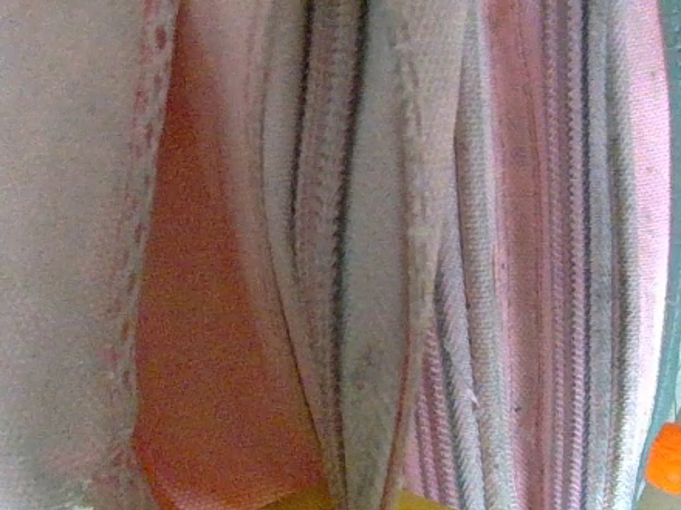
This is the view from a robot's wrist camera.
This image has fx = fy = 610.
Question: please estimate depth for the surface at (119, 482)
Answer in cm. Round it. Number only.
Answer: 8

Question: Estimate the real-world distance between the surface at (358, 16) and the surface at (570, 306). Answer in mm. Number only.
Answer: 81

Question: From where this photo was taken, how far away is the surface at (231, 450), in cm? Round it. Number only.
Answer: 9

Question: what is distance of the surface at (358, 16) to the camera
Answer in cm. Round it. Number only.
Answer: 8

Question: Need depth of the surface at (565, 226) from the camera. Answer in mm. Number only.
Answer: 129

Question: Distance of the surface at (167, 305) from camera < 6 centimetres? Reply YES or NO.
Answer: NO

